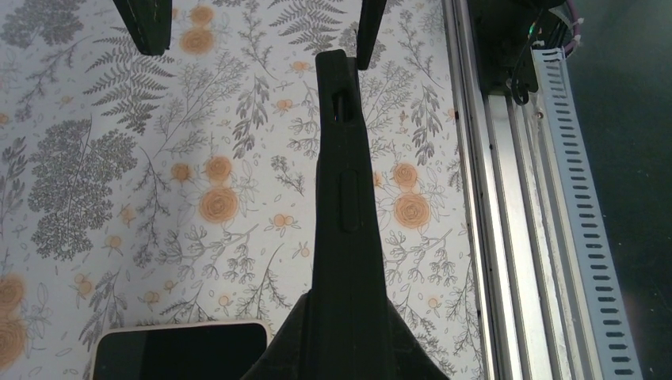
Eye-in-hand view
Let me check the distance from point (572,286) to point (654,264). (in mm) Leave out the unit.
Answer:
98
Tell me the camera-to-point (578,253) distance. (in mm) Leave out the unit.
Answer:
362
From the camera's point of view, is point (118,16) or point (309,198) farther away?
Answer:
point (118,16)
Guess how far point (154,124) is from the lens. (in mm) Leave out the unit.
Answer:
380
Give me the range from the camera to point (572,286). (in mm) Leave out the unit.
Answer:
350
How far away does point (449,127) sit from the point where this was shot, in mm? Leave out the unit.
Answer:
406
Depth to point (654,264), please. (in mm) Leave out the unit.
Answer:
362
